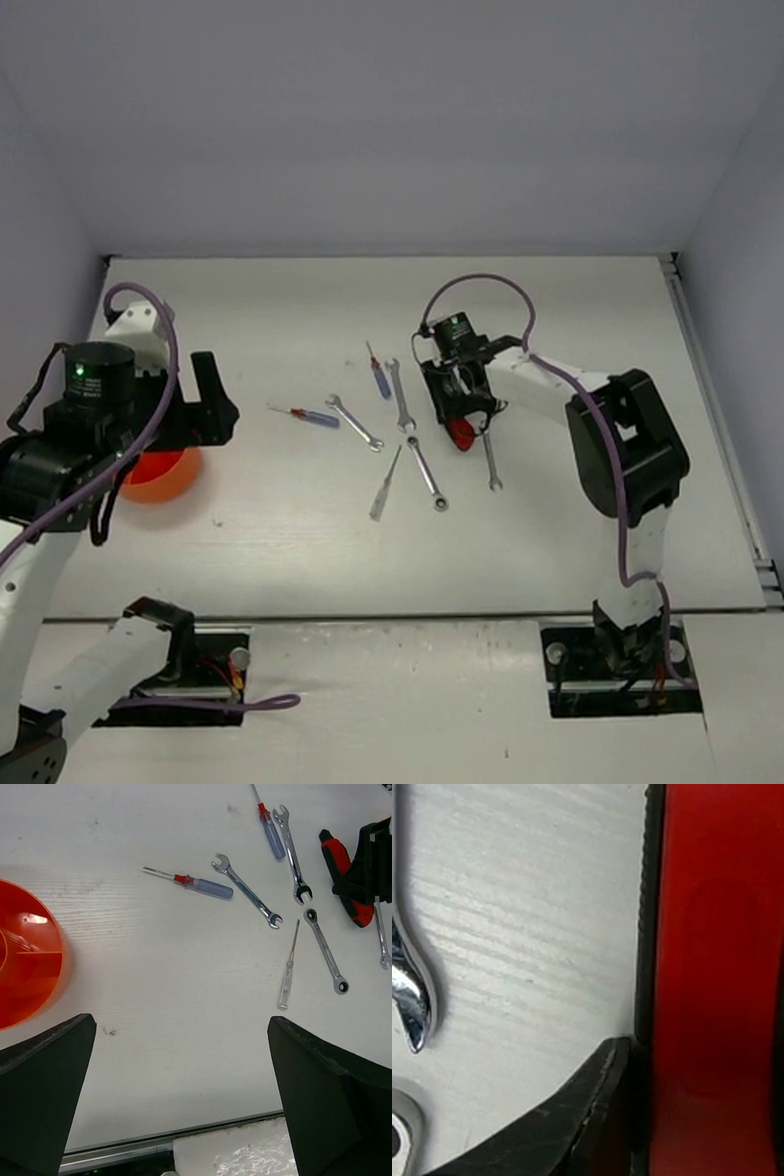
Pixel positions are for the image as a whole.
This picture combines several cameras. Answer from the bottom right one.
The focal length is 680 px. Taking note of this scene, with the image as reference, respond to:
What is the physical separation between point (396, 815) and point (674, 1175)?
0.089 meters

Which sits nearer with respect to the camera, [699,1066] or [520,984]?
[699,1066]

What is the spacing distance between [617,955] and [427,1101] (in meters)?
0.059

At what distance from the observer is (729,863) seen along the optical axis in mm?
115

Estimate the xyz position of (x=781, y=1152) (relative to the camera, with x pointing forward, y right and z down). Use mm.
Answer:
(133, 39, 35)

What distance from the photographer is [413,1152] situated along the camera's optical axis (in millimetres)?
168

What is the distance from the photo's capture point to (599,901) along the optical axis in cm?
13.8

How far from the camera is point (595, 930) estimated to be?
141 millimetres

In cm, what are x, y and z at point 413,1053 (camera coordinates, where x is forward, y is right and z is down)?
(15.6, -3.7, 1.6)

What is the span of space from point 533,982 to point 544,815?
0.036 metres

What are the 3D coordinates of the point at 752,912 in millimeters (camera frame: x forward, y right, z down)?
(118, 29, -12)

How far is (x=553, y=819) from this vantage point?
133 mm

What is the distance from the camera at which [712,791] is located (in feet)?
0.364

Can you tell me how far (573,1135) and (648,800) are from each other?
5.9 cm

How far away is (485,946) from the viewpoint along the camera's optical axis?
0.147 meters

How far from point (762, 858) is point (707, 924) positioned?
1.5cm

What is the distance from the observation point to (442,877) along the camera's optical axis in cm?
14.2

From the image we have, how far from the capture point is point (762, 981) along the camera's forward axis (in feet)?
0.399

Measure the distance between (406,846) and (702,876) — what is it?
61mm
